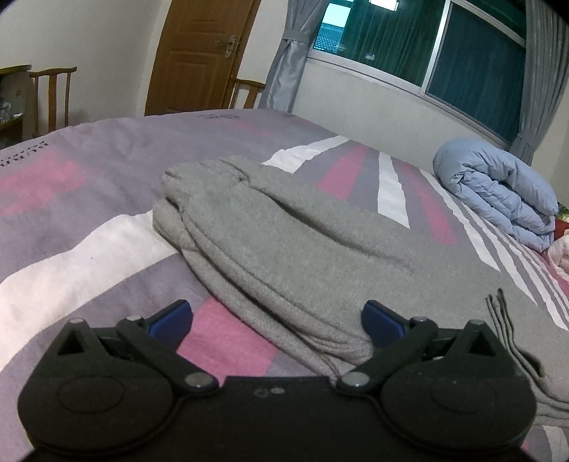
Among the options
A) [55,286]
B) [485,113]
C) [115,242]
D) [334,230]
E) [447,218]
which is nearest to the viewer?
[55,286]

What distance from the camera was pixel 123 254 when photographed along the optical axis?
0.155 m

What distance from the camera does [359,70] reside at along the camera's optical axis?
1.361m

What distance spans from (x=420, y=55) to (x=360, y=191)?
1.568 meters

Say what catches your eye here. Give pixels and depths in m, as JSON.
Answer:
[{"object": "door", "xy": [199, 53], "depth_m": 1.496}, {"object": "folded blue duvet", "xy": [498, 191], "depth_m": 0.660}, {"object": "bedspread", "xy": [71, 220], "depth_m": 0.163}]

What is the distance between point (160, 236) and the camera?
18.4 cm

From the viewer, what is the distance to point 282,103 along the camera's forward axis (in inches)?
57.82

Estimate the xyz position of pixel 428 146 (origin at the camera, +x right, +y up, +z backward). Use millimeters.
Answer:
(947, 605, -1410)

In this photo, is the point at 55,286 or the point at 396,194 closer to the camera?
the point at 55,286

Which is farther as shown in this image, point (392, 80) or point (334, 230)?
point (392, 80)

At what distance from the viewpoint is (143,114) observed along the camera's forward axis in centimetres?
183.7

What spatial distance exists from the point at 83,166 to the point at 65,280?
191 millimetres

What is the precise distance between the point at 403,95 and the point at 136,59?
6.498ft

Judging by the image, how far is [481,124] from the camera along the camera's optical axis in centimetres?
125.1

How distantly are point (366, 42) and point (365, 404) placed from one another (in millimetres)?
1889

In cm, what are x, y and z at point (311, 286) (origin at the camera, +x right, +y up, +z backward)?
(2.0, -2.7, -15.9)

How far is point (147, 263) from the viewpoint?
15.8 cm

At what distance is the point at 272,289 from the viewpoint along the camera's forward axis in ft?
0.487
